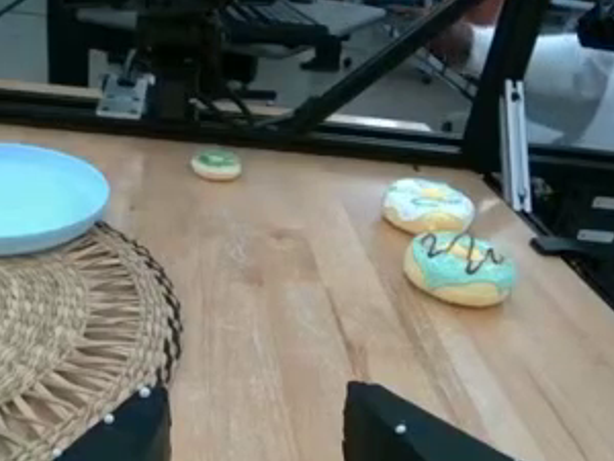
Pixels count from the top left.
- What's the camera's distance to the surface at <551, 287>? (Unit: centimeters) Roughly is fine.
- 58 centimeters
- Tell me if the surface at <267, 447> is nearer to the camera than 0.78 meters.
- yes
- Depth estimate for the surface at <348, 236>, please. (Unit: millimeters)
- 592 millimeters
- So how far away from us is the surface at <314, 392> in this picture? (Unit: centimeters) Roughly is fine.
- 39 centimeters
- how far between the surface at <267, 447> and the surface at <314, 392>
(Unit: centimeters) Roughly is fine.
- 6 centimeters
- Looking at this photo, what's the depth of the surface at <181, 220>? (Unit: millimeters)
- 563 millimeters
